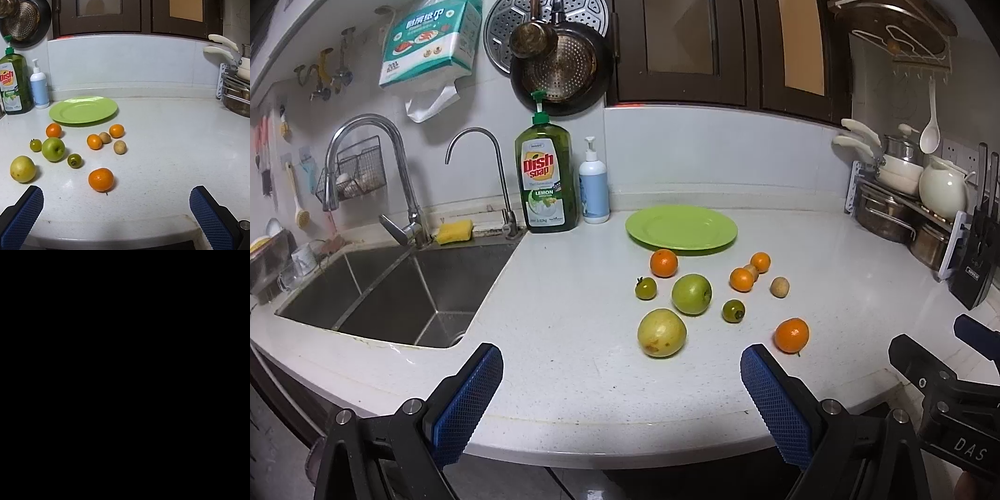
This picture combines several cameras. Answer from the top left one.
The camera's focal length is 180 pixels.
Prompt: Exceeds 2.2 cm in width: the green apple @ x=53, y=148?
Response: yes

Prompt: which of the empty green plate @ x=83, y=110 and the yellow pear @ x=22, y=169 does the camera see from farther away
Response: the empty green plate

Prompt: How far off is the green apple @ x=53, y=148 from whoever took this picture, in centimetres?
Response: 33.5 cm

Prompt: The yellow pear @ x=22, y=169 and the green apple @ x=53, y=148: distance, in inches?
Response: 3.1 in

